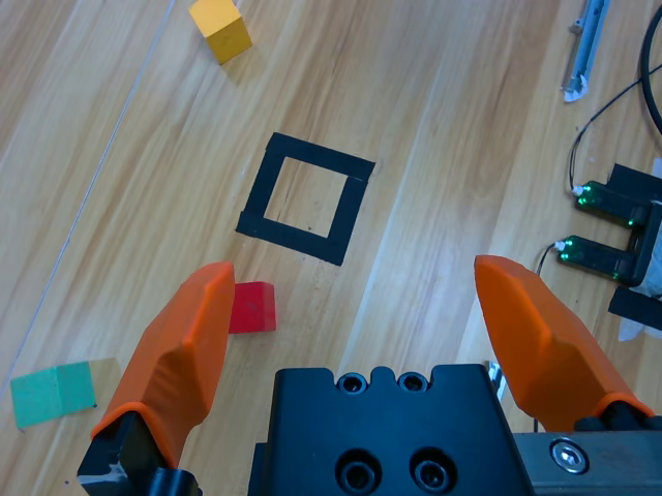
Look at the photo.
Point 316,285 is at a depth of 363 mm.
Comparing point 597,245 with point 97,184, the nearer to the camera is point 597,245.
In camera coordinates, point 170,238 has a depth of 380 mm.
